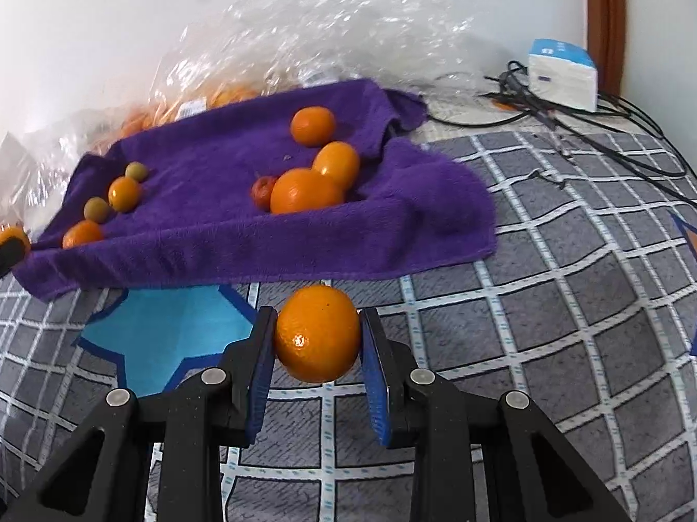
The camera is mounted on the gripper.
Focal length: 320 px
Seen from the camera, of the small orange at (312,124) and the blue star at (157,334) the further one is the small orange.
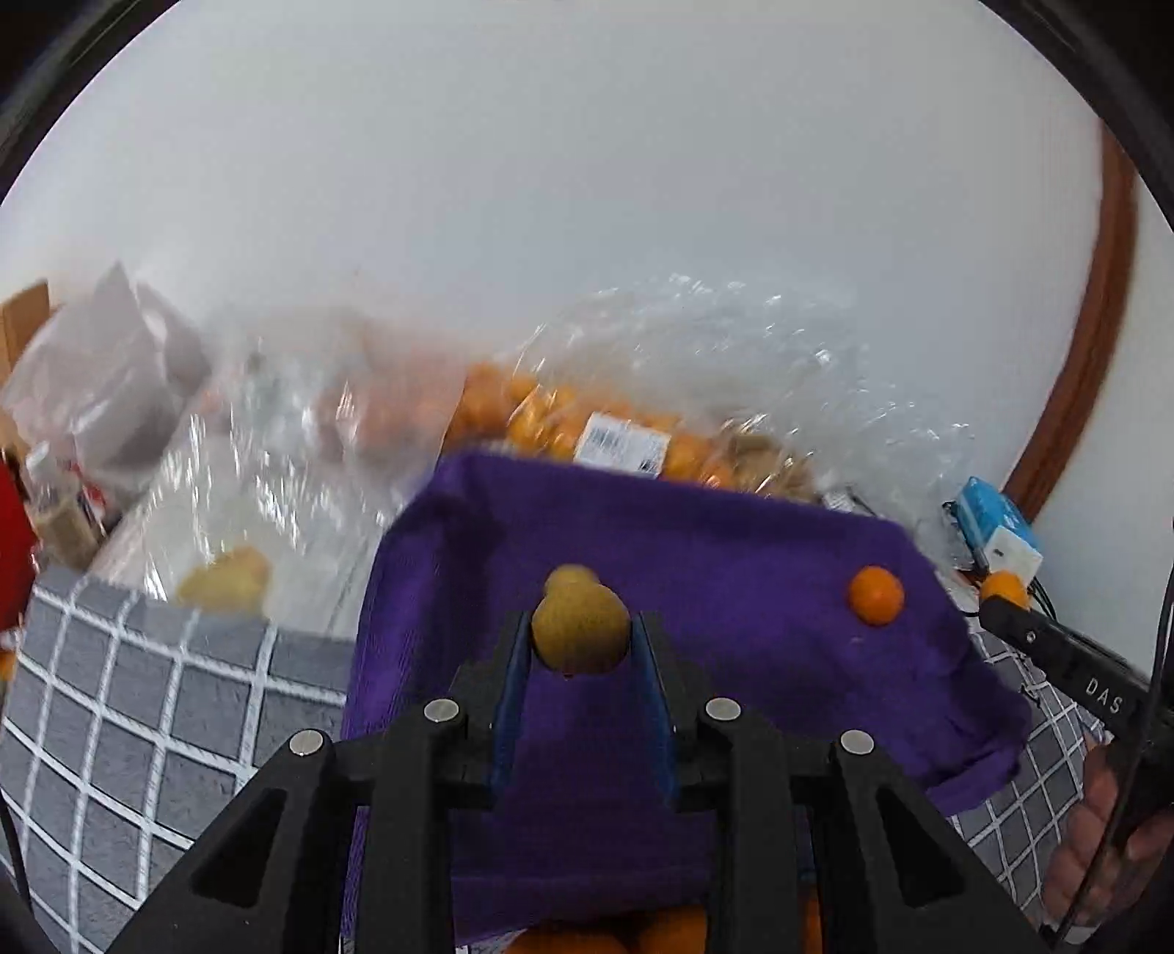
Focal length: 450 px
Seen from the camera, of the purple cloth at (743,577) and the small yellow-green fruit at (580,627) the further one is the purple cloth.
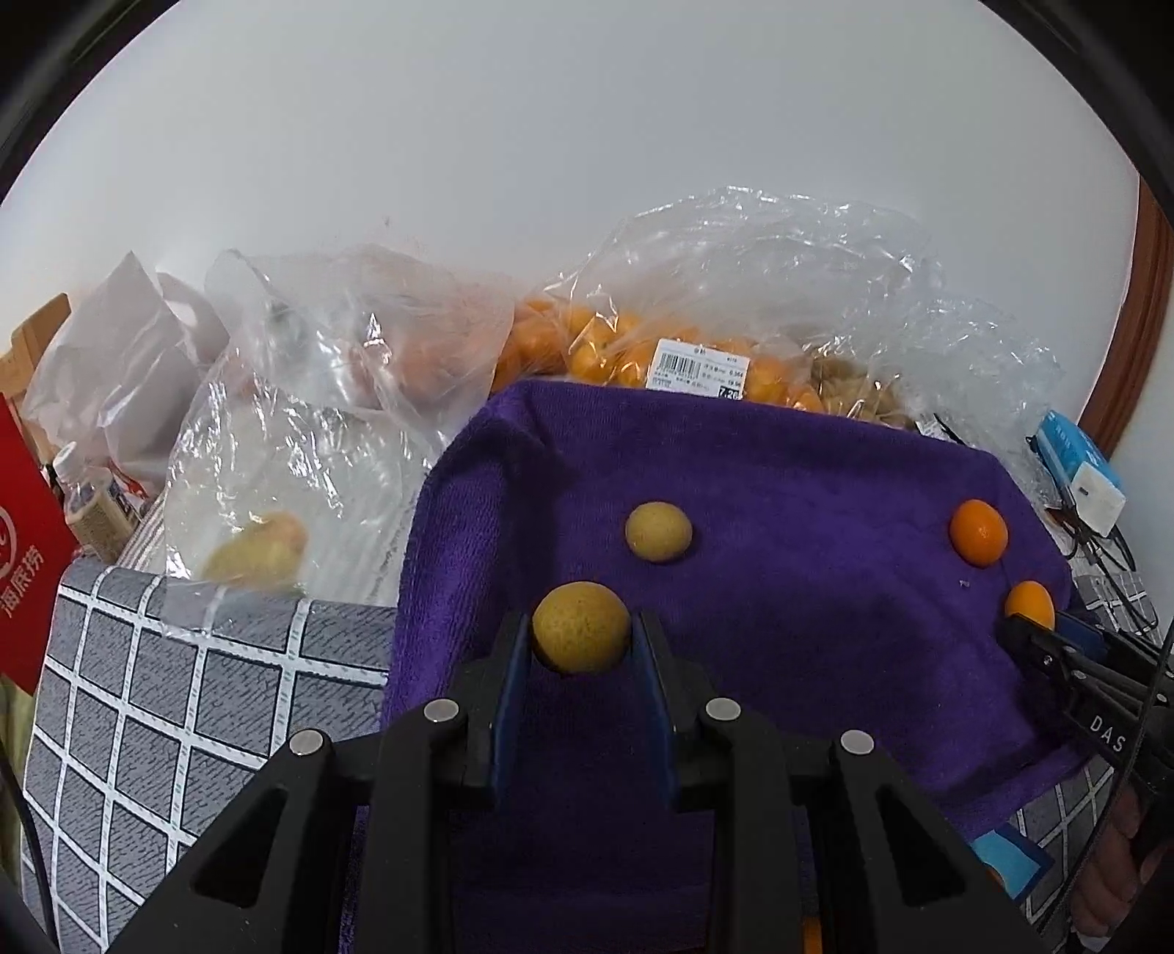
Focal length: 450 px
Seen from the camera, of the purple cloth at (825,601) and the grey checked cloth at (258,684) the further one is the purple cloth.
